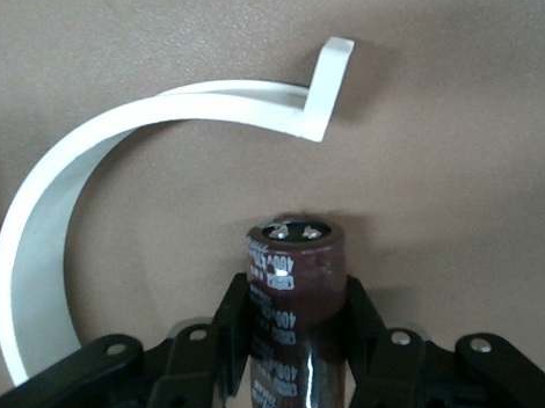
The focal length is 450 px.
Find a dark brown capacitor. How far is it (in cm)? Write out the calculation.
Position in the image: (296, 262)
Edge pixels: (252, 317), (340, 317)
Size in the image = 340 - 252 = 88 px
Physical size ≈ 2.6 cm
Depth = focal length * physical size / size in the image = 450 * 2.6 / 88 = 13.3 cm
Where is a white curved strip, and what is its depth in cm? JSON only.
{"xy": [68, 175], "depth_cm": 14.2}
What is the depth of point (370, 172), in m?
0.147
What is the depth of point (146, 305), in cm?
16.9
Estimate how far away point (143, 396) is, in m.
0.105
